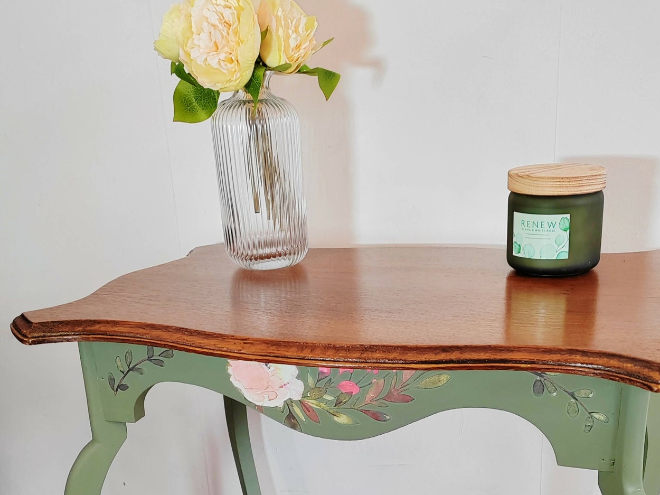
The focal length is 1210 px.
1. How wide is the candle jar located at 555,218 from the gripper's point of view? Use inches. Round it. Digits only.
3
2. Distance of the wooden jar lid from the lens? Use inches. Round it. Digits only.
43
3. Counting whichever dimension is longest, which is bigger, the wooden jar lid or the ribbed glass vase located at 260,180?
ribbed glass vase
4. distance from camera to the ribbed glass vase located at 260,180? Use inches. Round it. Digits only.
49
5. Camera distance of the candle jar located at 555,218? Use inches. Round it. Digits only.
44
